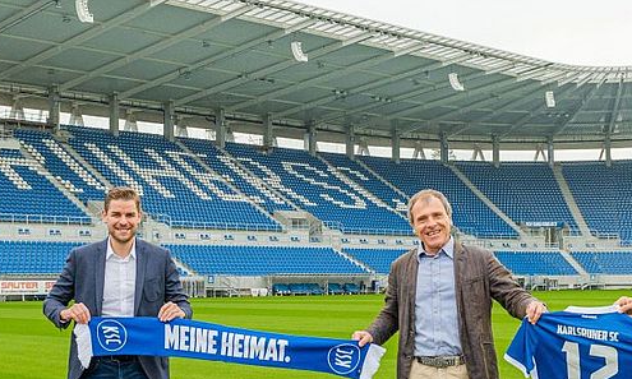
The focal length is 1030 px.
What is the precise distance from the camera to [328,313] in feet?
109

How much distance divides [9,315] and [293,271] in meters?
27.0

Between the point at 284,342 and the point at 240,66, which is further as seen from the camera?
the point at 240,66

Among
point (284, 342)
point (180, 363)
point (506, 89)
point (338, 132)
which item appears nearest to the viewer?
point (284, 342)

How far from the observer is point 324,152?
72.7 meters

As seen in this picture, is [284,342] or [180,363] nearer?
[284,342]

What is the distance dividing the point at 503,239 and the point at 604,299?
74.0 feet

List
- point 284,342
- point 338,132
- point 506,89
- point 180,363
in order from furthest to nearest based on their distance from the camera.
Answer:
point 338,132
point 506,89
point 180,363
point 284,342

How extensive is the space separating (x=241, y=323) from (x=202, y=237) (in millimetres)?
27222

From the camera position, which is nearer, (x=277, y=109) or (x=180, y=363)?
(x=180, y=363)

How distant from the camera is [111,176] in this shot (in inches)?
2201

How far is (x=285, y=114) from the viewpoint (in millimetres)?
66744

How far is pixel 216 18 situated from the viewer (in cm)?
4365

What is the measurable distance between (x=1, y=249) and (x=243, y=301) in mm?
11562

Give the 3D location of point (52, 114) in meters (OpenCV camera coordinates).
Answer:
(-15.05, -4.35, 57.89)

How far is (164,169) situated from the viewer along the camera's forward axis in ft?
194

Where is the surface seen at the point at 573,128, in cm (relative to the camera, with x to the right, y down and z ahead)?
(1795, -423, 7571)

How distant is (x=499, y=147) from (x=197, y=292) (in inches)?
1473

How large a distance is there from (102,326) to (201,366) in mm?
11300

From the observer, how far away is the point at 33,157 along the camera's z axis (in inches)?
2147

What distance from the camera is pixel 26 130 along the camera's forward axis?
5685 cm

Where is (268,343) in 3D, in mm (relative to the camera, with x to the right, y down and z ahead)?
(-287, 937, 6212)

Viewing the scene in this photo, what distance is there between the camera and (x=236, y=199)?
59852 millimetres
